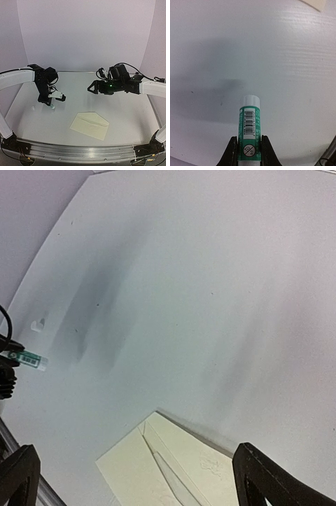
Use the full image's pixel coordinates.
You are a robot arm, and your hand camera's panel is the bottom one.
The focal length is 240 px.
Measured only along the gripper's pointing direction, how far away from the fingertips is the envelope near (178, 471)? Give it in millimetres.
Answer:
102 millimetres.
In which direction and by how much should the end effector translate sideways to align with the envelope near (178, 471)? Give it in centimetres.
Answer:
Right 5.2 centimetres.
